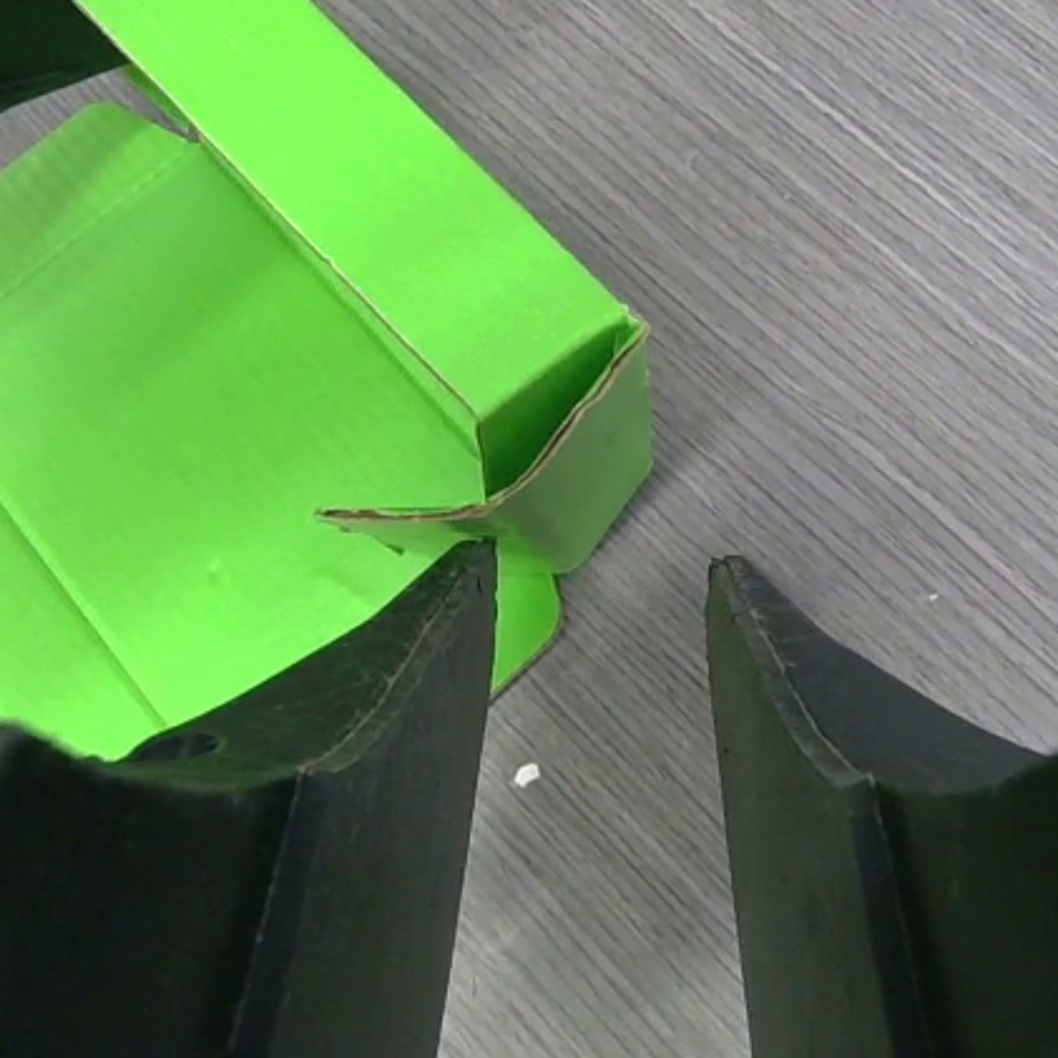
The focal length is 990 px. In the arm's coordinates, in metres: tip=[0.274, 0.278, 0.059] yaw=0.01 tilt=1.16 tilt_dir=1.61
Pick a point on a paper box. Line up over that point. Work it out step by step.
Paper box: at (234, 365)
Going straight down, the gripper lands at: (612, 608)
Offset right in the picture ≈ -0.080 m
Offset up in the picture ≈ 0.050 m
Picture right, in the arm's axes = (cos(yaw), sin(yaw)) = (cos(0.01), sin(0.01)) = (1.000, 0.010)
Picture up, in the arm's axes = (-sin(yaw), cos(yaw)) = (-0.010, 1.000)
Move = offset right × picture right + offset up × picture up = -0.080 × (1.000, 0.010) + 0.050 × (-0.010, 1.000) = (-0.081, 0.049) m
Target = tip + move = (0.274, 0.278) + (-0.081, 0.049) = (0.193, 0.327) m
Distance to move = √((-0.081)² + 0.049²) = 0.095 m
Lined up before the move (within 0.02 m)? 0.095 ≥ 0.02, so no
